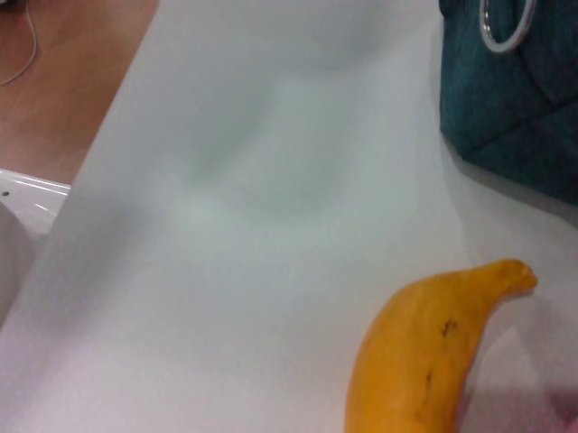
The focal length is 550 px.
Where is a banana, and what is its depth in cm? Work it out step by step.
Location: (424, 361)
Edge pixels: (376, 316), (470, 366)
Span in pixels = sqrt((470 - 376)^2 + (366 - 316)^2) = 106 px
Real span ≈ 4.0 cm
Depth = focal length * real span / span in pixels = 550 * 4.0 / 106 = 20.8 cm
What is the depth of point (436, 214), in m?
0.265
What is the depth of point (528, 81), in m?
0.198
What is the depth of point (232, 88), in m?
0.297
